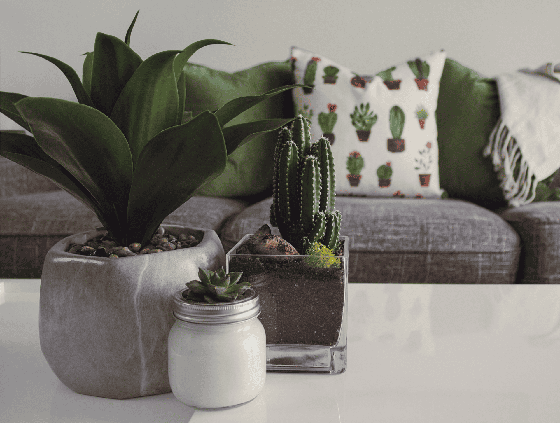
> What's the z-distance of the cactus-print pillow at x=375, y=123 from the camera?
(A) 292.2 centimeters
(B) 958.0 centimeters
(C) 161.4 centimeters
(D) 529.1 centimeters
C
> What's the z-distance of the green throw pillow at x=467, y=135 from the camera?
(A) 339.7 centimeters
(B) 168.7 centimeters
B
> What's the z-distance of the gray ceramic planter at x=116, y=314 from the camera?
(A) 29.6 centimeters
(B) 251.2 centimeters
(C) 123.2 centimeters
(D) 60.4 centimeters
D
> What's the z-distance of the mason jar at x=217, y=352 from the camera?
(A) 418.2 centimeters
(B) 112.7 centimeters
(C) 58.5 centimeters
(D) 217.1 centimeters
C
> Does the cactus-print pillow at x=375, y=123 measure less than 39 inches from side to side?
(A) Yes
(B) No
A
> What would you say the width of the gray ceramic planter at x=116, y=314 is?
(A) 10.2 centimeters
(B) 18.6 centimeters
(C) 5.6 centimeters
B
